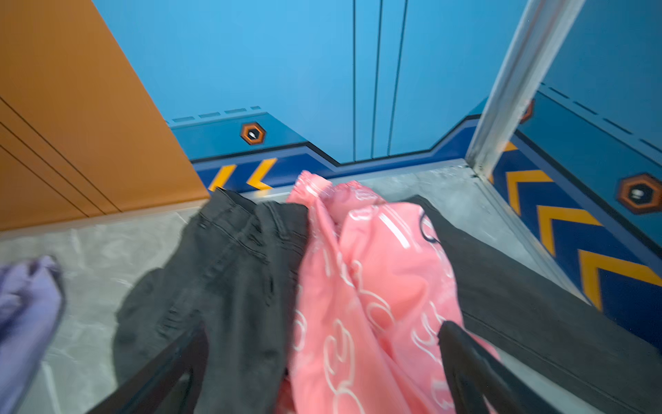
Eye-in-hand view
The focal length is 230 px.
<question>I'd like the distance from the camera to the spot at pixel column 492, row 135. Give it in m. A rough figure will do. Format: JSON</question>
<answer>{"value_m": 0.45}</answer>
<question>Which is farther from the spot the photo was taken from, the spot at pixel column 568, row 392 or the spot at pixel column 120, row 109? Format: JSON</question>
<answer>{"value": "spot at pixel column 120, row 109"}</answer>
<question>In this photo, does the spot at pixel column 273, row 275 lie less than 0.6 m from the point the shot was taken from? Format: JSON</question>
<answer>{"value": true}</answer>
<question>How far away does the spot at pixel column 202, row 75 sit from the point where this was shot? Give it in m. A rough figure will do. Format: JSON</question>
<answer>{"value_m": 0.35}</answer>
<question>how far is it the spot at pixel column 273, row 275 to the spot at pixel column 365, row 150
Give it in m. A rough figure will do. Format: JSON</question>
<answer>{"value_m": 0.33}</answer>
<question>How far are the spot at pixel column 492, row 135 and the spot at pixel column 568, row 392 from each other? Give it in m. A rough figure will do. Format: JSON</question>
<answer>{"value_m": 0.38}</answer>
